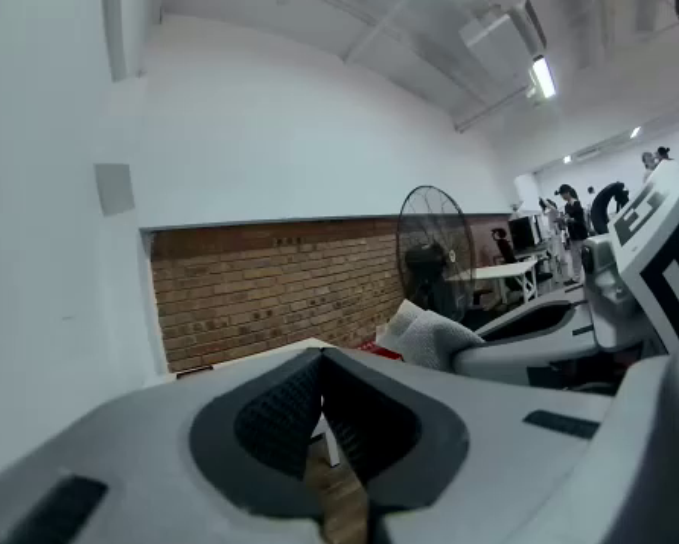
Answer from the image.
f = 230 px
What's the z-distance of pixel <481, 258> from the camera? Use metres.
approximately 3.02m
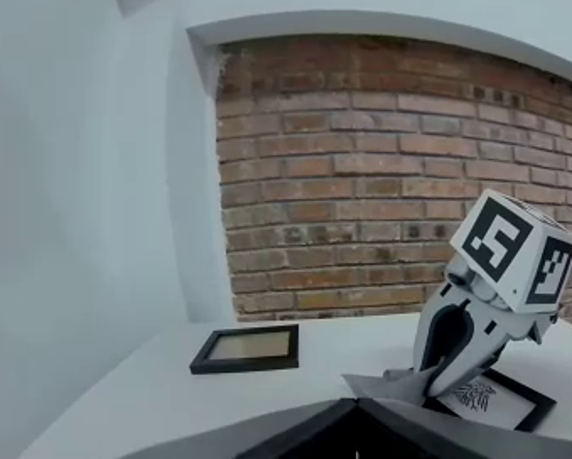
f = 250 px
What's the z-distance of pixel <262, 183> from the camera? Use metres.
approximately 0.69m
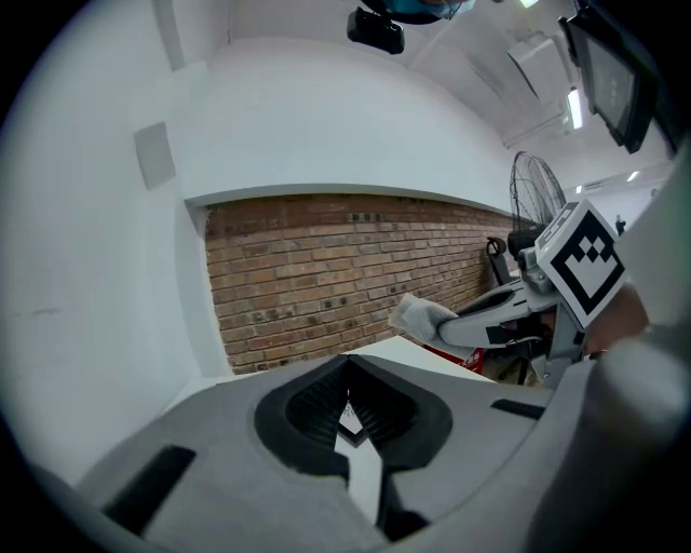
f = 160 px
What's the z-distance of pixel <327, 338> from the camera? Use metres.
approximately 0.75m
